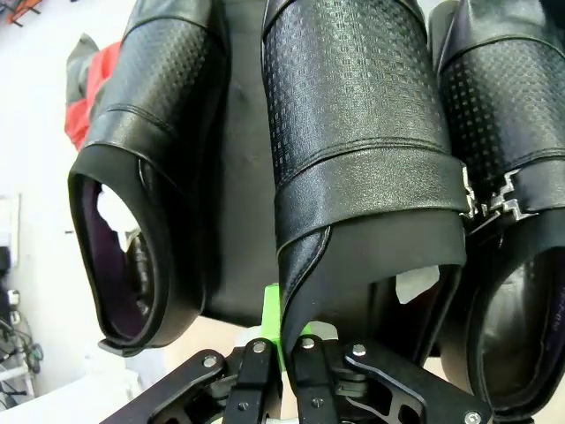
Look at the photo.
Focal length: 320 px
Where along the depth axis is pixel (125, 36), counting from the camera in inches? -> 7.0 inches
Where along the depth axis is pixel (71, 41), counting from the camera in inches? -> 65.2 inches
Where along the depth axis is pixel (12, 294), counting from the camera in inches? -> 64.4 inches
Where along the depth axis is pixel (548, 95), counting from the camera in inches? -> 4.3 inches
